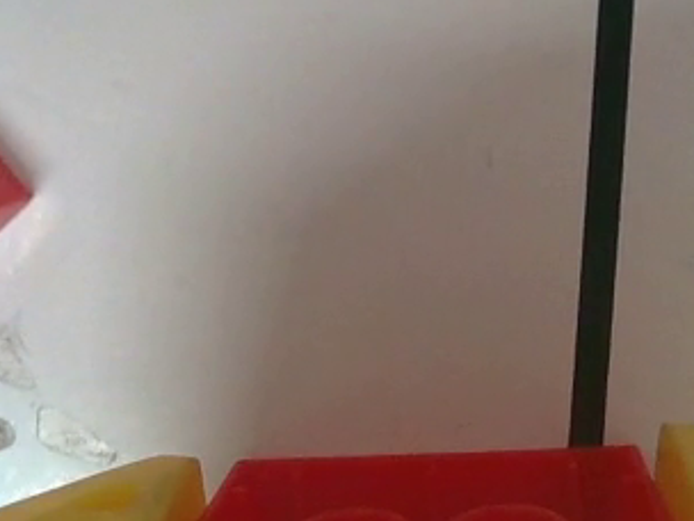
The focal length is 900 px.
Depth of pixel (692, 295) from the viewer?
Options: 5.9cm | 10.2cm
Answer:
10.2cm
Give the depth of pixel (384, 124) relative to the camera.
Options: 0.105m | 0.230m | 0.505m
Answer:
0.105m
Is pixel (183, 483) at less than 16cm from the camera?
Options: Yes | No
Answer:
Yes
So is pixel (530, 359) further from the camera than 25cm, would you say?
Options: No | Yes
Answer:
No
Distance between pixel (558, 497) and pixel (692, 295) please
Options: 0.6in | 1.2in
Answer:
1.2in
